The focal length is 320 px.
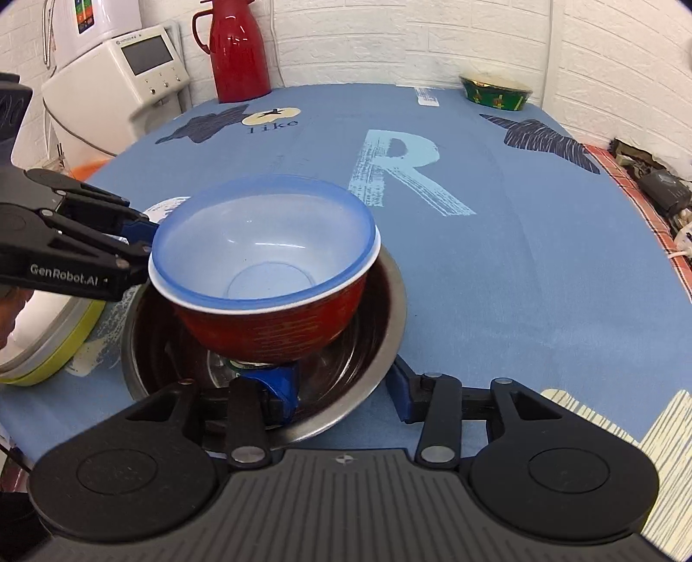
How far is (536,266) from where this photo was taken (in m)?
0.21

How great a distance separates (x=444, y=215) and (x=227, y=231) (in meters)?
0.18

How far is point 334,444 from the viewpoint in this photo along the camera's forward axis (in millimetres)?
138

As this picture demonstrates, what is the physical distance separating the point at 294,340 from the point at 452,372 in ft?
0.33

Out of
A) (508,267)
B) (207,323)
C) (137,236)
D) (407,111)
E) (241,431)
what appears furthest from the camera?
(407,111)

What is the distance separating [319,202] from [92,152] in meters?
0.96

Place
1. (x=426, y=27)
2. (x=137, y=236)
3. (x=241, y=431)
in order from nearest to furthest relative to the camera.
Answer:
(x=241, y=431) → (x=137, y=236) → (x=426, y=27)

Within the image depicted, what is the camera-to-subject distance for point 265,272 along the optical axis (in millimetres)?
147

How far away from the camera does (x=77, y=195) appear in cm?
14.4

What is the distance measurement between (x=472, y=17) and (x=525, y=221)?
0.61 metres

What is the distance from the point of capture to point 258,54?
60.2cm

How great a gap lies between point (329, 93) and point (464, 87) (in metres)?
0.29

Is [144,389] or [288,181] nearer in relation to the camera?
[144,389]

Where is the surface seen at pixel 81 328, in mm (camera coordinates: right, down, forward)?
(-195, 34, 177)

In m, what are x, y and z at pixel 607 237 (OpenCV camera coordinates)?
(0.252, -0.043, 0.233)

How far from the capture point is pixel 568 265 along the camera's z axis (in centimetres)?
21.2

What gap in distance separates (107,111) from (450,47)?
2.823ft

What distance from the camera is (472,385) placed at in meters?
0.16

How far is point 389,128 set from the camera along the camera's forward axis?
1.379ft

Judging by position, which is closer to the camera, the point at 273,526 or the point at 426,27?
the point at 273,526

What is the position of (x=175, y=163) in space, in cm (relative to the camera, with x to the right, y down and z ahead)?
(-24.7, -17.3, 39.9)

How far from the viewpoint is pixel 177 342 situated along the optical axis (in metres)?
0.14
